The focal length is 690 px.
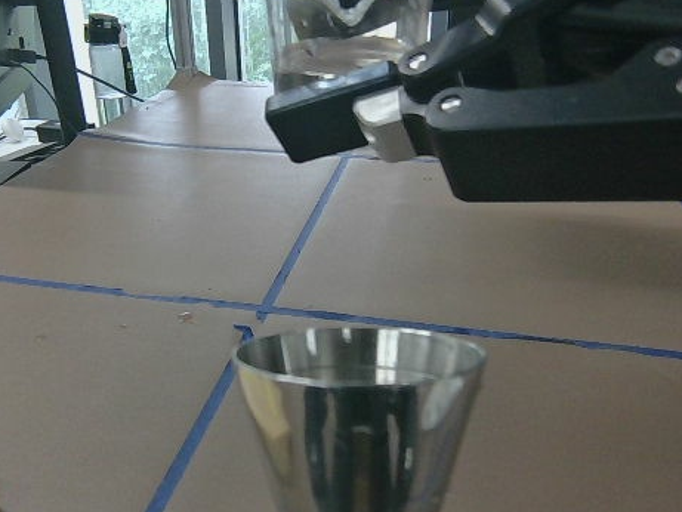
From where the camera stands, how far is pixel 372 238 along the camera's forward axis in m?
0.702

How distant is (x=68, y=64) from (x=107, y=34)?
193 mm

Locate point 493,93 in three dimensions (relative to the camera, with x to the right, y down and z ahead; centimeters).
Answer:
(3.3, -3.6, 15.2)

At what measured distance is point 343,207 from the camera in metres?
0.772

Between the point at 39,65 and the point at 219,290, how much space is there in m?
0.736

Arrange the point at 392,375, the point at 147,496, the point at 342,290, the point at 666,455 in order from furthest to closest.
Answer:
the point at 342,290, the point at 666,455, the point at 147,496, the point at 392,375

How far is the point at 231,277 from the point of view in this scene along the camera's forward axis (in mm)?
627

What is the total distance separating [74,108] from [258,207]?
0.483 metres

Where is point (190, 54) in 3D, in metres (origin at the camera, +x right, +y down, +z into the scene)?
(-0.289, -0.387, 1.299)

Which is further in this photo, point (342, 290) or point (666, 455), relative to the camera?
point (342, 290)

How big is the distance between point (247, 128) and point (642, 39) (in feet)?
3.059

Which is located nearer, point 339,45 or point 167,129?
point 339,45

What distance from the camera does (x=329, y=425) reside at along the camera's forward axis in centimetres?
15.4

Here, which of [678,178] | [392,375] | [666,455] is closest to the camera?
[678,178]

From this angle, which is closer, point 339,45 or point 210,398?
point 339,45

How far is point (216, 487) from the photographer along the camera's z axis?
403 mm

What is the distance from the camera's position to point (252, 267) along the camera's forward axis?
2.126 ft

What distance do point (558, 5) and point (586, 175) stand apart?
0.042 m

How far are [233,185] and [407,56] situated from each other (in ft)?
2.235

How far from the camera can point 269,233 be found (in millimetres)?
715

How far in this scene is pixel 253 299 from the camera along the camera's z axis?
0.593m

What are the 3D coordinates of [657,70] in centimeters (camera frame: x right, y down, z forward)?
(6.4, -3.7, 14.1)

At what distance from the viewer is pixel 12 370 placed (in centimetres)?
49.7
